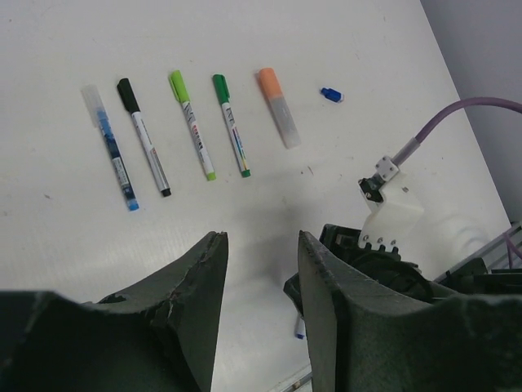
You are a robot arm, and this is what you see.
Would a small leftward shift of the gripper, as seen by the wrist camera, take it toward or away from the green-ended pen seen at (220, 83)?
Toward.

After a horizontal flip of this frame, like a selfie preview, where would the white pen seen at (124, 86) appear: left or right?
Right.

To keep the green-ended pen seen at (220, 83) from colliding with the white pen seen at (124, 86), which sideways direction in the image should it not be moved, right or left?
Left.

